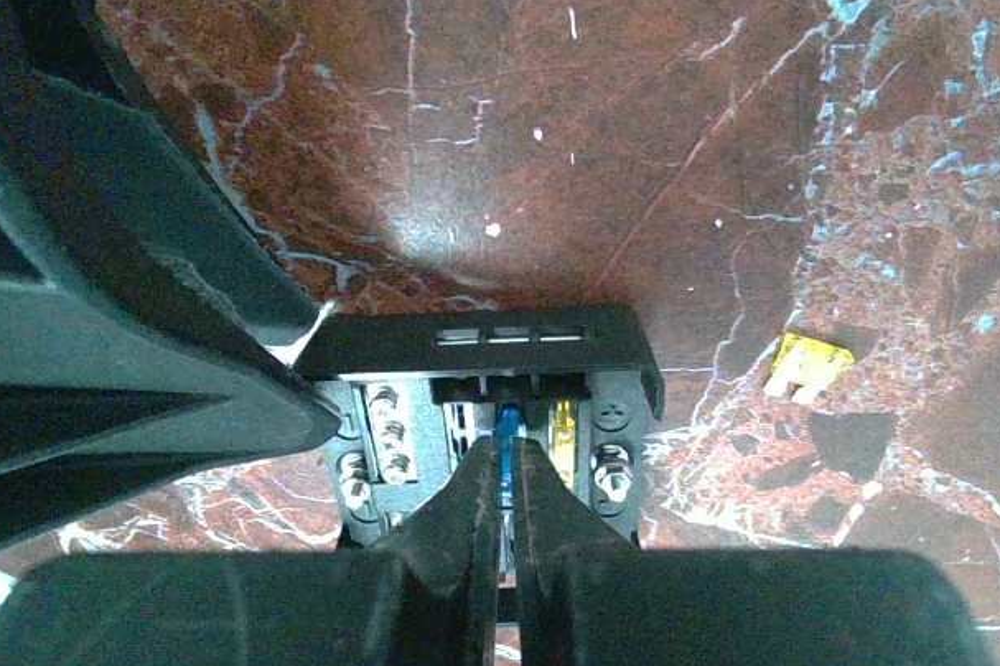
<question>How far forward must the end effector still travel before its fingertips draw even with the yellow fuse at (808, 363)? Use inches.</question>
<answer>About 1.2 inches</answer>
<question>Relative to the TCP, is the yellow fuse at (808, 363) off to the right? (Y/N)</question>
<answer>Y</answer>
